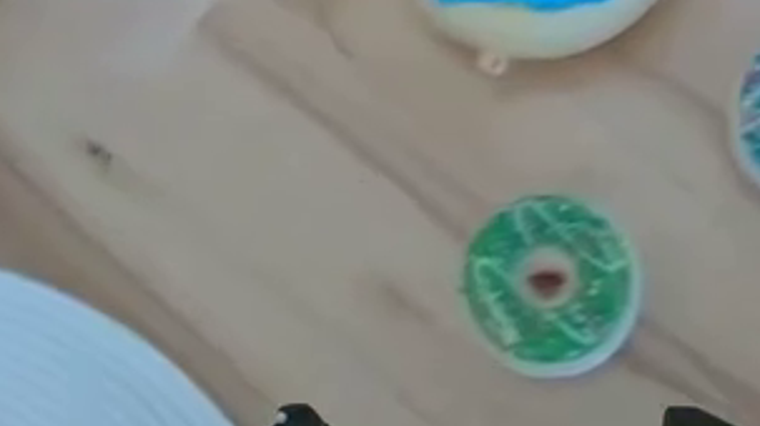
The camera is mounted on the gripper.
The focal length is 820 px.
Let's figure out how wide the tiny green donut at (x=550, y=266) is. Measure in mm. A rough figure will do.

45 millimetres

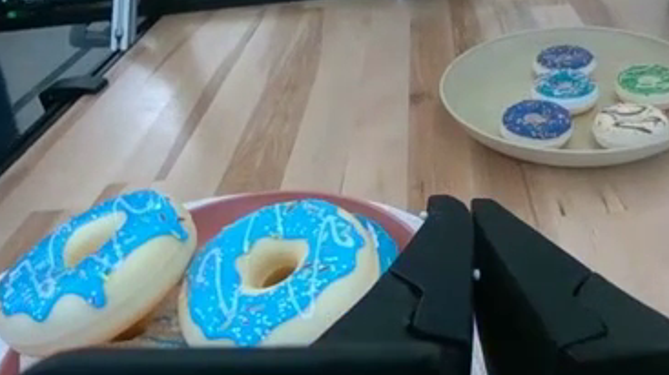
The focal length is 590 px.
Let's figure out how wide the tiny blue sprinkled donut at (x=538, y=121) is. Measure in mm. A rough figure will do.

47 millimetres

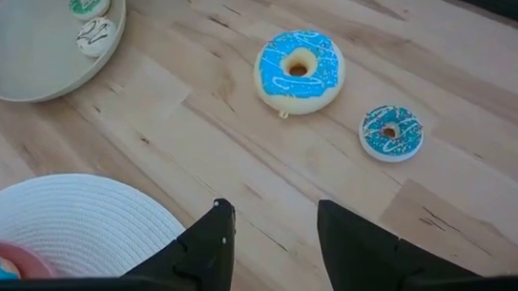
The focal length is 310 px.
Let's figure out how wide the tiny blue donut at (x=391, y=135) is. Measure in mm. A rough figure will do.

49 millimetres

